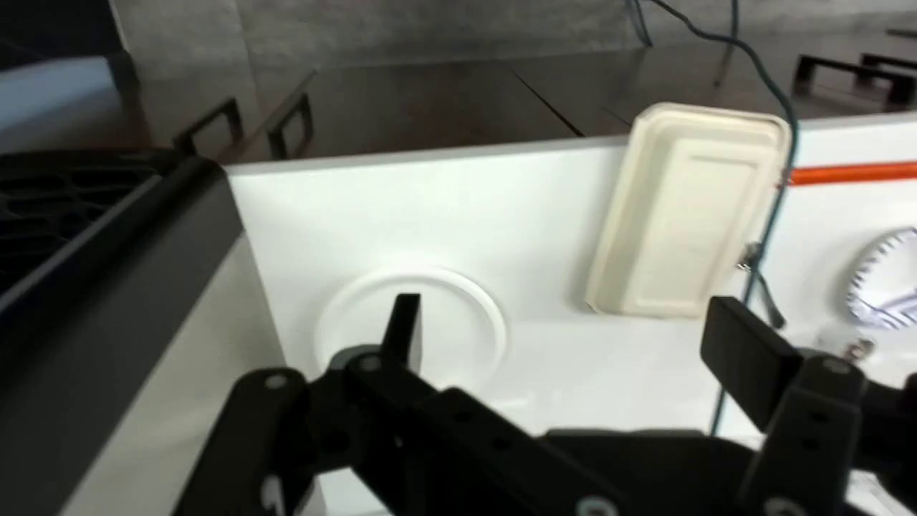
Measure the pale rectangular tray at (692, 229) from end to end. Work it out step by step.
Physical span: about 21.6 cm
Edge pixels: (659, 317), (720, 109)
Span in pixels = sqrt((720 - 659)^2 + (317 - 109)^2) = 217 px
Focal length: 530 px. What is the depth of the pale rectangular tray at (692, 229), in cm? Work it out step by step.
Distance = focal length * physical span / span in pixels = 530 * 21.6 / 217 = 52.8 cm
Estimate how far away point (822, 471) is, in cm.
7.7
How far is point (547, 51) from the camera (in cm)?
141.7
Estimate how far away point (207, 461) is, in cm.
8.6
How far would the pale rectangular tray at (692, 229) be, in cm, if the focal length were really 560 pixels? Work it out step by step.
Distance = focal length * physical span / span in pixels = 560 * 21.6 / 217 = 55.7 cm
